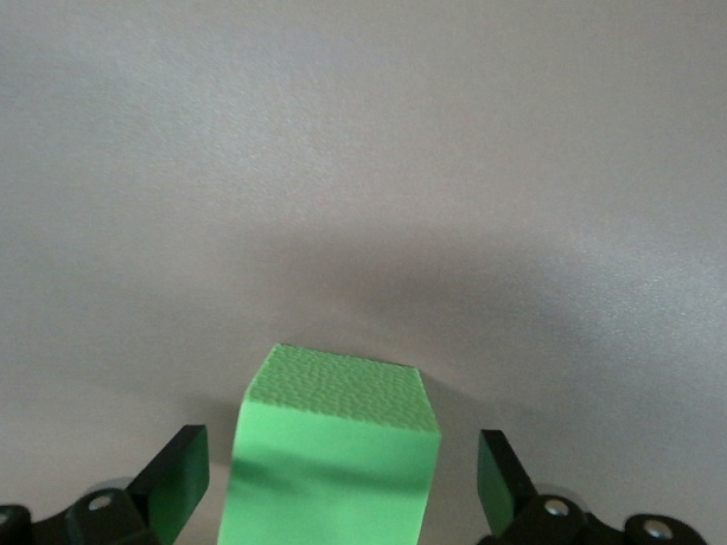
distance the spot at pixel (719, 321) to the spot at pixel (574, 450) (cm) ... 8
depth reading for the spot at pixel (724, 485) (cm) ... 20
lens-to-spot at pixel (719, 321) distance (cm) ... 19
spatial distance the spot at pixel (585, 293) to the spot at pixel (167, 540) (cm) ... 17
